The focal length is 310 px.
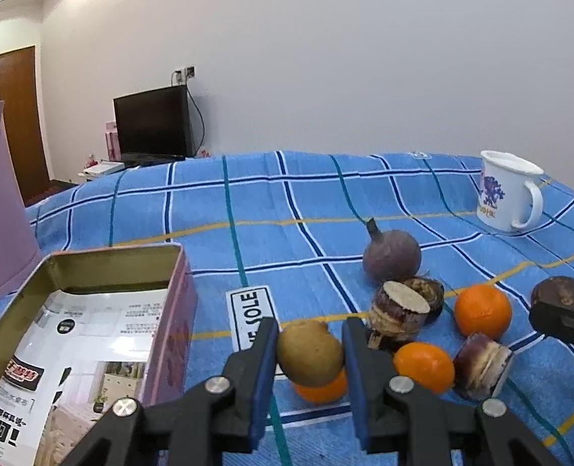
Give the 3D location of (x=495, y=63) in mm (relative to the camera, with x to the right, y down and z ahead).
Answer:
(832, -717, 908)

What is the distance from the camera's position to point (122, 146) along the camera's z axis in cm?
199.9

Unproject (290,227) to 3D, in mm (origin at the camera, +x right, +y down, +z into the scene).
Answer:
(4, -6, 351)

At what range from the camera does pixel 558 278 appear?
0.129 m

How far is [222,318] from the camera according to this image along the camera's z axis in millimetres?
230

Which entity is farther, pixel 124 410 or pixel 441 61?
pixel 441 61

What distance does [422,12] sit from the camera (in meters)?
0.966

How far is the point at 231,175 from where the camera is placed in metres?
0.407

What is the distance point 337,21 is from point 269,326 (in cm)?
147.0

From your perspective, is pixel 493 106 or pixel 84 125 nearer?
pixel 493 106

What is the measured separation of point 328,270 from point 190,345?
0.464 feet

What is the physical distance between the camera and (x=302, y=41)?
4.187 ft

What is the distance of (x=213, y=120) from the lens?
1.705 m

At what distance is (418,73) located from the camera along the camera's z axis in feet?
3.611

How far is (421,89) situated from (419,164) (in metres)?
0.925

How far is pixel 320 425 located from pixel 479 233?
1.012 feet

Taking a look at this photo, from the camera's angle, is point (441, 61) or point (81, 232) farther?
point (441, 61)
